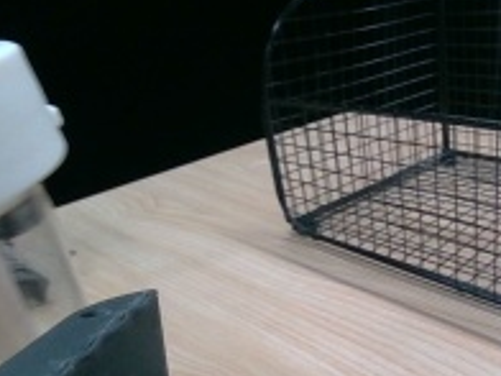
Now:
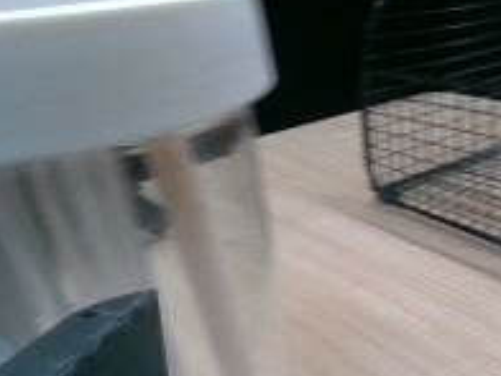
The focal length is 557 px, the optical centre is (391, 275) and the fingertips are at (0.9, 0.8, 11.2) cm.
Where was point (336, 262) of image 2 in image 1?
[247, 306]
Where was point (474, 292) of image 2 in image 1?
[391, 330]
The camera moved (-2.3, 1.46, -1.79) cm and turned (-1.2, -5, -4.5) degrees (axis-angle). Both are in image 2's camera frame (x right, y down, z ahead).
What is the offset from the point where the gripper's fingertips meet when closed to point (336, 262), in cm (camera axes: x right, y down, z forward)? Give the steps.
In image 1: (247, 306)
Lens distortion: small
With the camera's turn undone = (247, 306) rotated by (1.2, 5, 4.5) degrees = (296, 285)
Disparity in x = 296 - 336 = -40 px
Pixels from centre = 296 - 391 = -95 px
Depth = (focal length · move right - pixels from centre · move ahead) / disparity = (557 · (-2.3) - (-95) · (-1.79)) / (-40) = (-1281.1 - 170.05) / (-40) = -1451.15 / (-40) = 36.3 cm
Right of the camera = (x - centre x) · depth / focal length = (336 - 391) · 36.3 / 557 = -3.6 cm
Down from the camera = (y - centre y) · depth / focal length = (262 - 275) · 36.3 / 557 = -0.8 cm
Offset = (right, down, depth) - fingertips = (-3.6, -0.8, 36.3) - (0.9, 0.8, 11.2) = (-4.5, -1.6, 25.1) cm
Between the fingers? no
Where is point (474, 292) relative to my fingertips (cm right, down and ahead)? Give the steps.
In image 1: (391, 330)
Lens distortion: small
With the camera's turn undone = (391, 330) rotated by (1.2, 5, 4.5) degrees = (436, 320)
Disparity in x = 436 - 474 = -38 px
Pixels from centre = 436 - 391 = 45 px
Depth = (focal length · move right - pixels from centre · move ahead) / disparity = (557 · (-2.3) - 45 · (-1.79)) / (-38) = (-1281.1 - (-80.55)) / (-38) = -1200.55 / (-38) = 31.6 cm
Right of the camera = (x - centre x) · depth / focal length = (474 - 391) · 31.6 / 557 = 4.7 cm
Down from the camera = (y - centre y) · depth / focal length = (292 - 275) · 31.6 / 557 = 1.0 cm
Offset = (right, down, depth) - fingertips = (4.7, 1.0, 31.6) - (0.9, 0.8, 11.2) = (3.8, 0.2, 20.4) cm
Between the fingers? no
